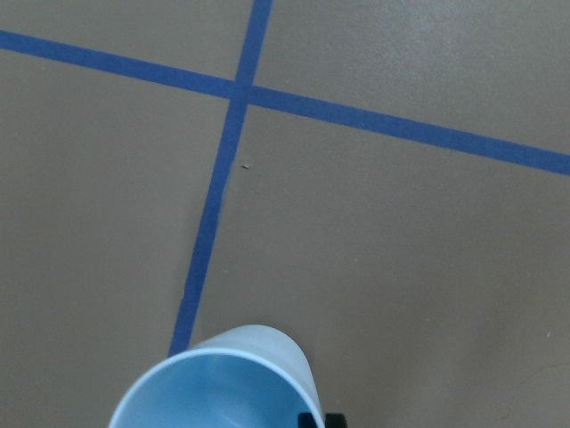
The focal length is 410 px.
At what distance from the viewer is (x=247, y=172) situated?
8.61 inches

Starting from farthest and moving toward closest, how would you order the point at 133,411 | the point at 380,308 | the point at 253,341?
the point at 380,308
the point at 253,341
the point at 133,411

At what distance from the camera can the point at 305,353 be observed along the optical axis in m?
0.217

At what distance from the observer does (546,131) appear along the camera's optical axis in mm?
205

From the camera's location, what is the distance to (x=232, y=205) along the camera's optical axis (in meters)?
0.219

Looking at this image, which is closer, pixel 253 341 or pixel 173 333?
pixel 253 341

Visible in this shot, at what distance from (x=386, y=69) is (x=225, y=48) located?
8.6cm

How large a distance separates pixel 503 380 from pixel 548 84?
0.496ft

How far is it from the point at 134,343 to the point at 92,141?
11.3cm

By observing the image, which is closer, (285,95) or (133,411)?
(133,411)

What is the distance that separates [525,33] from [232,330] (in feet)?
0.697

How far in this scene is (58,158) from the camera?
227 millimetres

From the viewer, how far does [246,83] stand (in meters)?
0.218

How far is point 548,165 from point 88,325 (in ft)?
0.841

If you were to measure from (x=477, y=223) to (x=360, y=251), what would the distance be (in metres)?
0.061

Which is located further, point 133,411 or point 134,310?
point 134,310

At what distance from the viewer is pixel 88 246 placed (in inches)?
8.91

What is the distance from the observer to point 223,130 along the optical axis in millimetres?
219

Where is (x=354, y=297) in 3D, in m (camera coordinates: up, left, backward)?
(-0.044, -0.036, -0.214)

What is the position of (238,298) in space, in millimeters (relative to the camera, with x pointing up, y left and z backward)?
(-46, 25, -220)

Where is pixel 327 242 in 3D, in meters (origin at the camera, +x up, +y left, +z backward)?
(-0.015, -0.022, -0.215)

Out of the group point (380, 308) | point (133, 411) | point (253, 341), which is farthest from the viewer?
point (380, 308)

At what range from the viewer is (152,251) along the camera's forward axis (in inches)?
8.79
